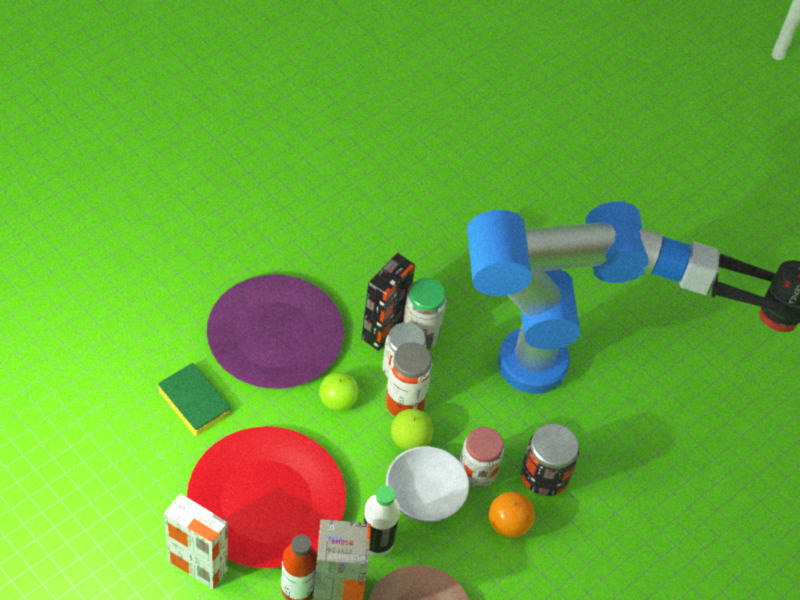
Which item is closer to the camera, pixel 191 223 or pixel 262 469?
pixel 262 469

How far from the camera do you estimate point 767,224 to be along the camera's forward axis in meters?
3.092

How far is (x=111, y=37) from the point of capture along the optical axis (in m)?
3.218

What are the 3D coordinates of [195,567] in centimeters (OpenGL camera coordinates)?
(-32.7, -42.8, -253.3)

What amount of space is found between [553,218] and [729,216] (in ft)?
1.150

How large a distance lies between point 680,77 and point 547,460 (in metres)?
1.047

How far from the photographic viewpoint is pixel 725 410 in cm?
284.1

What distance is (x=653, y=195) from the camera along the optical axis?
122.38 inches

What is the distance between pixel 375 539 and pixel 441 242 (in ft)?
2.192

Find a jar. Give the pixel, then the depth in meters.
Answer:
(482,456), 2.627 meters

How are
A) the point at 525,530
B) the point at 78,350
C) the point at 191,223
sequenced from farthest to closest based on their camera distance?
the point at 191,223 > the point at 78,350 > the point at 525,530

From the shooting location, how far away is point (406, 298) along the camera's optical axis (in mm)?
2807

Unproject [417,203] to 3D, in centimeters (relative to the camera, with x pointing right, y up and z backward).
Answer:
(3.4, 18.6, -304.6)

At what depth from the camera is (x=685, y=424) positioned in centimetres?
281.7

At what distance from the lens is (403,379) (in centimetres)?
266.4

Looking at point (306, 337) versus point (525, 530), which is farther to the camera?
point (306, 337)

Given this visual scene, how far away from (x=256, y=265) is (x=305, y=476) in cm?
45.0

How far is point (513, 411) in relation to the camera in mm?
2801
